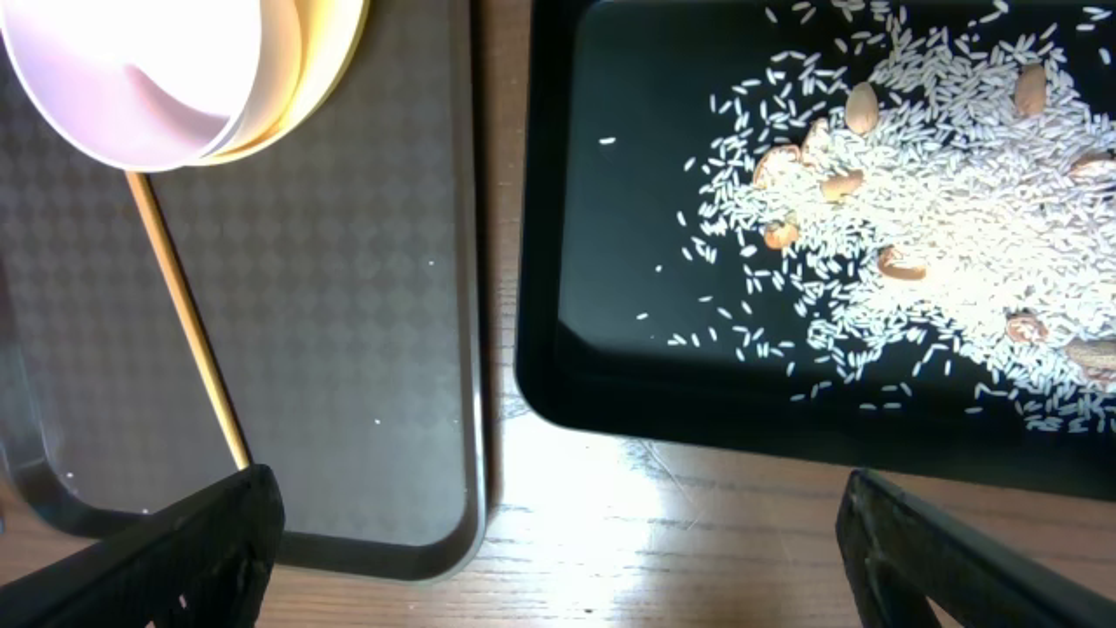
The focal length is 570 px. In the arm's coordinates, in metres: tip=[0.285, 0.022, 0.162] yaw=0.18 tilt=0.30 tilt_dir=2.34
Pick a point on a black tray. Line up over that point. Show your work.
Black tray: pixel (633, 60)
Spot straight below the gripper: (617, 320)
Error right in the picture ≈ 0.005 m
Error up in the picture ≈ 0.112 m
Picture right, in the arm's axes = (cos(yaw), sin(yaw)) = (cos(0.18), sin(0.18)) = (0.984, 0.179)
Picture up, in the arm's axes = (-sin(yaw), cos(yaw)) = (-0.179, 0.984)
Move = error right × picture right + error up × picture up = 0.005 × (0.984, 0.179) + 0.112 × (-0.179, 0.984) = (-0.015, 0.111) m
Target = tip + move = (0.285, 0.022) + (-0.015, 0.111) = (0.270, 0.133) m
Distance to move = √((-0.015)² + 0.111²) = 0.112 m
Already lined up (within 0.02 m)? 0.112 ≥ 0.02, so no
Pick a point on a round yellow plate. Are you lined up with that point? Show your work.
Round yellow plate: pixel (326, 63)
Spot straight below the gripper: (617, 320)
Error right in the picture ≈ -0.123 m
Error up in the picture ≈ 0.111 m
Picture right, in the arm's axes = (cos(yaw), sin(yaw)) = (cos(0.18), sin(0.18)) = (0.984, 0.179)
Picture up, in the arm's axes = (-sin(yaw), cos(yaw)) = (-0.179, 0.984)
Move = error right × picture right + error up × picture up = -0.123 × (0.984, 0.179) + 0.111 × (-0.179, 0.984) = (-0.141, 0.087) m
Target = tip + move = (0.285, 0.022) + (-0.141, 0.087) = (0.144, 0.109) m
Distance to move = √((-0.141)² + 0.087²) = 0.166 m
Lined up (within 0.02 m)? 0.166 ≥ 0.02, so no
